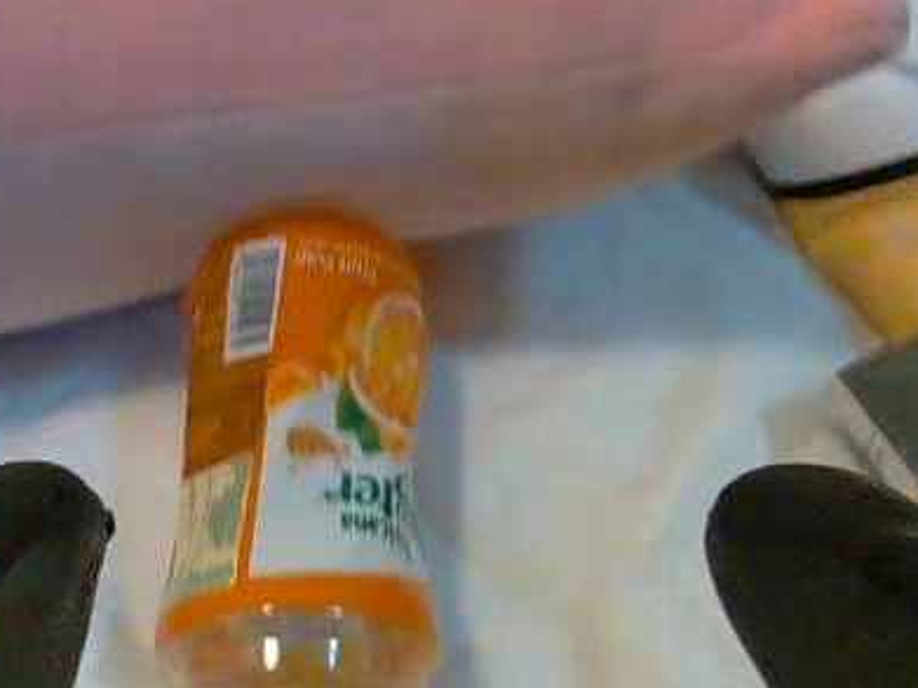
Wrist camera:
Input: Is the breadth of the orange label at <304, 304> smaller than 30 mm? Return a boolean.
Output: False
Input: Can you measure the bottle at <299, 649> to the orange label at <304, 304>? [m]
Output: Straight line: 0.069 m.
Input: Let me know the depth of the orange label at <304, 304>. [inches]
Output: Roughly 7.6 in.
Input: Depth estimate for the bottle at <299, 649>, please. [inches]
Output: Estimated at 6.5 in.
